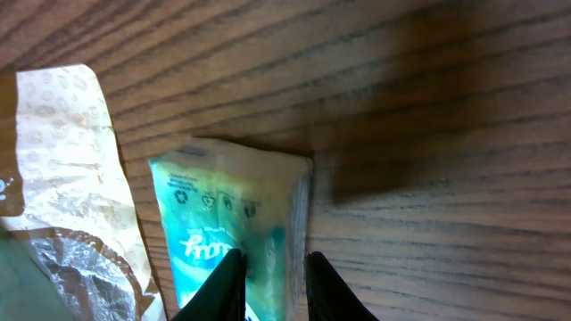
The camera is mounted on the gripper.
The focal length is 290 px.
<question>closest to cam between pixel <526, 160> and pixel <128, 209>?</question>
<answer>pixel <526, 160></answer>
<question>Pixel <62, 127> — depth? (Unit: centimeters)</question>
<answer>13 cm</answer>
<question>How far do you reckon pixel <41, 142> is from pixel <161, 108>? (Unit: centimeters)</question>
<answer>7 cm</answer>
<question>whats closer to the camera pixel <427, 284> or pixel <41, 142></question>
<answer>pixel <427, 284></answer>
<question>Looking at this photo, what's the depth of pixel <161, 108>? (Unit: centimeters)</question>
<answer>12 cm</answer>
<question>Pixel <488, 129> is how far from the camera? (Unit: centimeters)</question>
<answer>8 cm</answer>
